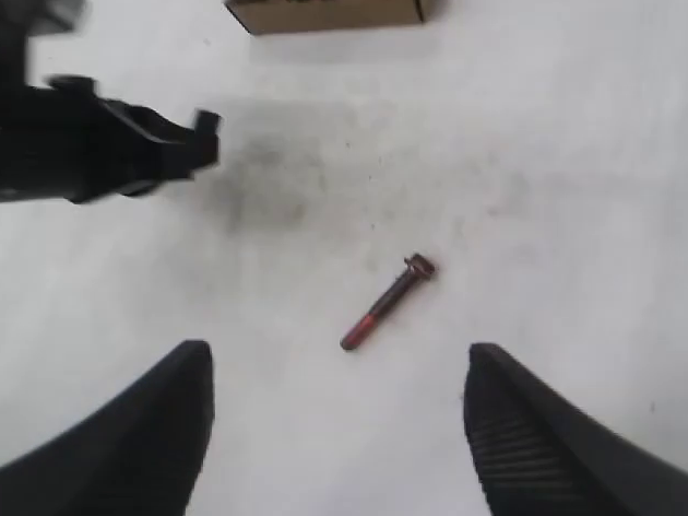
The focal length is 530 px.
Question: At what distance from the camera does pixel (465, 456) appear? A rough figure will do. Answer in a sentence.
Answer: Looking through the camera, pixel (465, 456) is about 29 cm away.

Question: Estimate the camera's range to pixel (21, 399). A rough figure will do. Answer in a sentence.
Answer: Pixel (21, 399) lies at roughly 42 cm from the camera.

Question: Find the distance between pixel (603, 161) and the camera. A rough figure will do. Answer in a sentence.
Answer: Relative to the camera, pixel (603, 161) sits at a depth of 31 cm.

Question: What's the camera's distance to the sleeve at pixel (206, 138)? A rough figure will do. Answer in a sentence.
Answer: In this image, the depth of the sleeve at pixel (206, 138) is roughly 35 cm.

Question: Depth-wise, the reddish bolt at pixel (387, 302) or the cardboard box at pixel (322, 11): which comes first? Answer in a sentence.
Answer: Of the reddish bolt at pixel (387, 302) and the cardboard box at pixel (322, 11), nearest the camera position is the reddish bolt.

